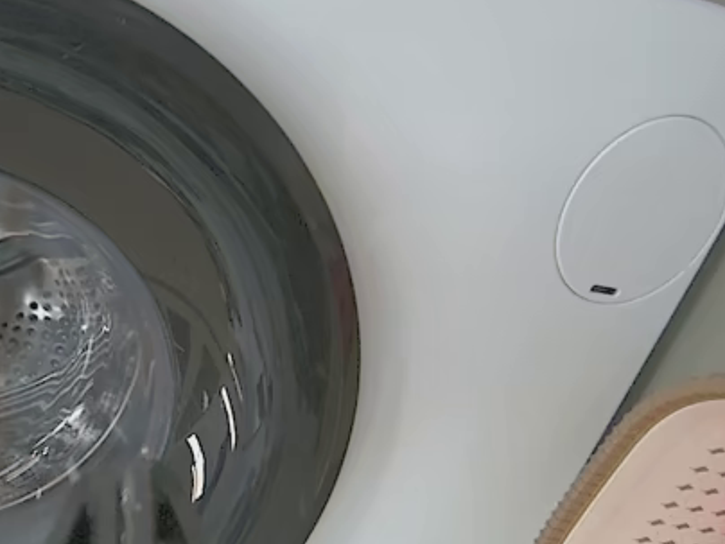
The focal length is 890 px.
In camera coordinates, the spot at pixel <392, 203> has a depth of 450 mm.
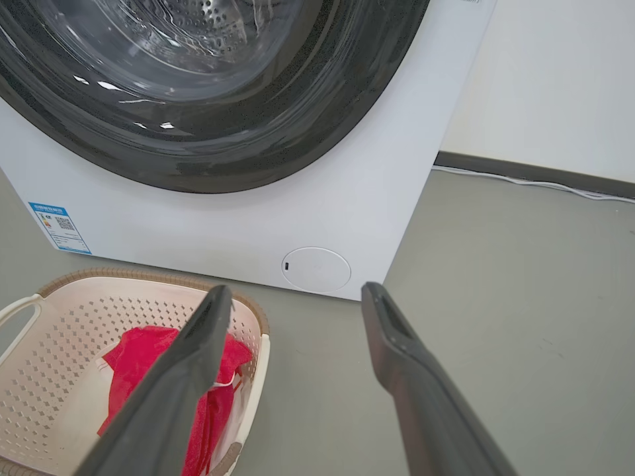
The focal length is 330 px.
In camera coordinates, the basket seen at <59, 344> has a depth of 384 mm.
